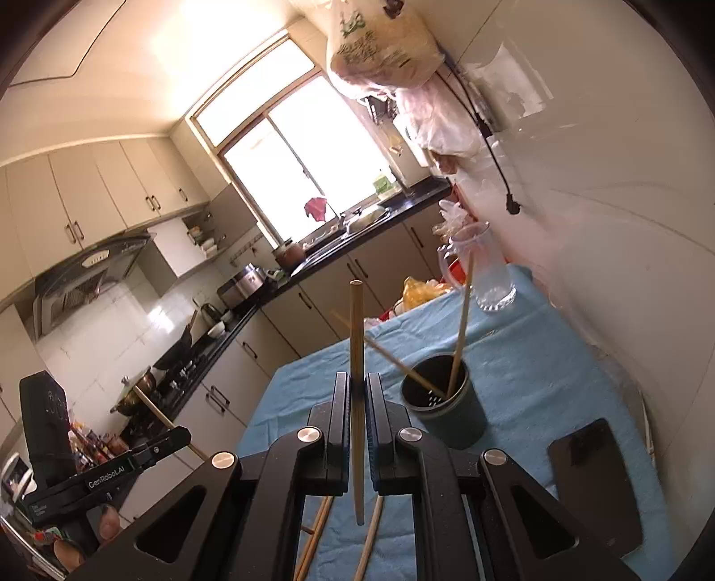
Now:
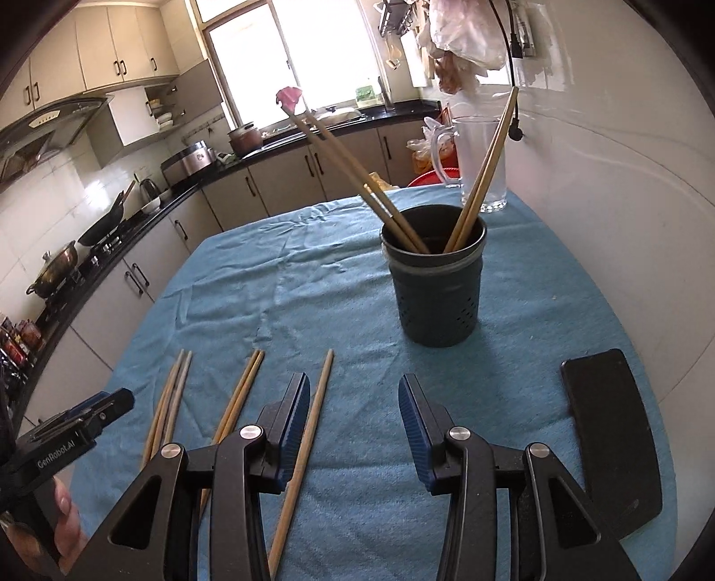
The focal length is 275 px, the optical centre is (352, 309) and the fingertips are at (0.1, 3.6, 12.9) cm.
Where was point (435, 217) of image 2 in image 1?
[436, 369]
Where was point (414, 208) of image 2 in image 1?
[423, 359]
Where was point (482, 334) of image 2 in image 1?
[491, 433]
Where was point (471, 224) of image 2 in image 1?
[458, 369]
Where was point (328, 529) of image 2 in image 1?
[387, 573]
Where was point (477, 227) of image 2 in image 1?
[462, 370]
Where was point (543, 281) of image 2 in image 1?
[542, 371]
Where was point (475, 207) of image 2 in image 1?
[460, 351]
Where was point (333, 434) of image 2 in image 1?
[390, 516]
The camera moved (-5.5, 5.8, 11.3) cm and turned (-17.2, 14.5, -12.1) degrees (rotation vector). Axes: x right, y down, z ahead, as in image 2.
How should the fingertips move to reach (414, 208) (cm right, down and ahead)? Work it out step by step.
Same point in image 1: (423, 359)
Lens distortion: too large to triangulate
Estimated depth ≈ 21.9 cm
Right of the camera ≈ 5.3 cm
Down from the camera ≈ -8.6 cm
From the fingertips = (right, down, depth) - fingertips = (5.3, -8.6, 21.9) - (0.1, 3.6, 12.9) = (5.2, -12.2, 9.0) cm
Between the fingers? no
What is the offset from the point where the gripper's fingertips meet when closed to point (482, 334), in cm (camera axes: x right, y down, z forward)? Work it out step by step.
Same point in image 1: (491, 433)
Lens distortion: too large to triangulate
Estimated depth ≈ 23.0 cm
Right of the camera ≈ 11.9 cm
Down from the camera ≈ 2.2 cm
From the fingertips = (right, down, depth) - fingertips = (11.9, 2.2, 23.0) - (0.1, 3.6, 12.9) = (11.8, -1.4, 10.1) cm
Between the fingers? no
